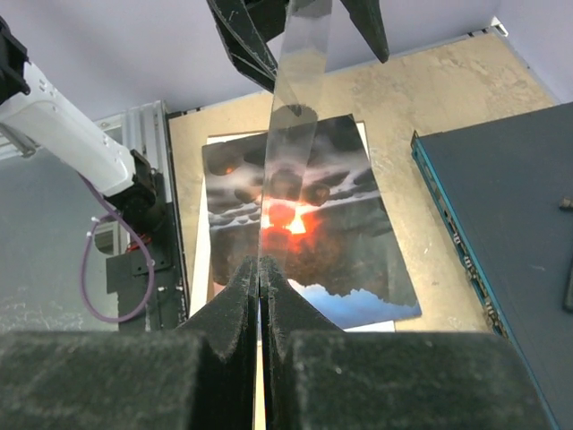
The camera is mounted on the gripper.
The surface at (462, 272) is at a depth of 23.3 in.
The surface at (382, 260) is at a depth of 24.0 in.
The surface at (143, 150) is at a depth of 30.5 in.
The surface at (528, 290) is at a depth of 20.7 in.
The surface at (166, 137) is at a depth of 30.8 in.
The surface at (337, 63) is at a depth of 33.3 in.
